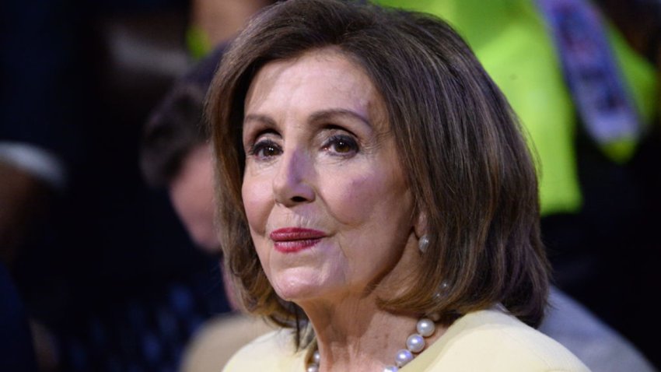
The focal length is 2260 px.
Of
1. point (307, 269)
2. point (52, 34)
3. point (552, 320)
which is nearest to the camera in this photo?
point (307, 269)

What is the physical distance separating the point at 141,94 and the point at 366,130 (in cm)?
363

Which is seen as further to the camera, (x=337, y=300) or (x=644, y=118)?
(x=644, y=118)

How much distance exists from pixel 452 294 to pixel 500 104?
0.30m

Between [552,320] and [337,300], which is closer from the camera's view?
[337,300]

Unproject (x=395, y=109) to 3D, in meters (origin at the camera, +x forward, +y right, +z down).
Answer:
(3.09, 0.09, -0.10)

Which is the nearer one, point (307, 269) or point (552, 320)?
point (307, 269)

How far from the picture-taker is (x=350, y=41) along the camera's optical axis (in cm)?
318

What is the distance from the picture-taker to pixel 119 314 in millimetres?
6793

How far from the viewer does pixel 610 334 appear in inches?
172

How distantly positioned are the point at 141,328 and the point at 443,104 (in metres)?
3.73

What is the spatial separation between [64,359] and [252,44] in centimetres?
339

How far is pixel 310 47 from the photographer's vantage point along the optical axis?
10.6 feet

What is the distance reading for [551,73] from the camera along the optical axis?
516 cm

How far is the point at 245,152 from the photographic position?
11.3ft

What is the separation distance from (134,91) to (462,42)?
3495mm

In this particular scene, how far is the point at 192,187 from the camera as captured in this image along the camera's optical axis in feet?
18.4

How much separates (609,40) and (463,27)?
658 millimetres

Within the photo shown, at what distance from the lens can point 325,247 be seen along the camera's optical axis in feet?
10.1

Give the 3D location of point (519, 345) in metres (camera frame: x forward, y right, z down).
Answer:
(2.93, 0.25, 0.21)

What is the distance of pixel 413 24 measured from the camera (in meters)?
3.27

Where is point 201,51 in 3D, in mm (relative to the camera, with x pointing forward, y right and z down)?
(6535, -372, -388)

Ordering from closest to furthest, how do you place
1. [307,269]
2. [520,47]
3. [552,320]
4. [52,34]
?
[307,269]
[552,320]
[520,47]
[52,34]
